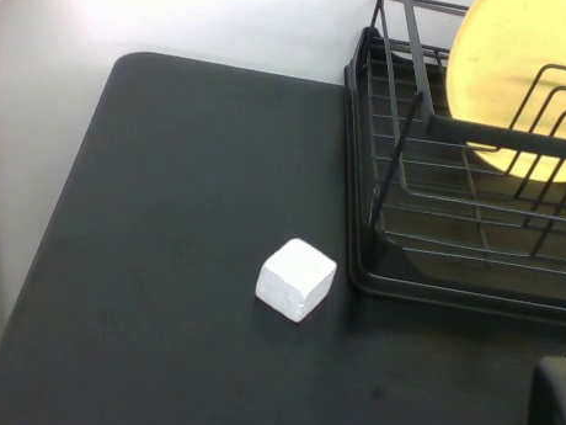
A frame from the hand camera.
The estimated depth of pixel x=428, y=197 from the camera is 51.3 cm.
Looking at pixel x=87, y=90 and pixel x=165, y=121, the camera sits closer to pixel x=165, y=121.
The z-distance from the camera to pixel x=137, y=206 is 51.6 cm.
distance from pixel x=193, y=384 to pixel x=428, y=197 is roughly 21.0 cm
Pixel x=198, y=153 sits 57.7 cm from the camera.
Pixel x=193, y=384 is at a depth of 41.1 cm.
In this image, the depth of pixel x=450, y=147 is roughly 61.4 cm.
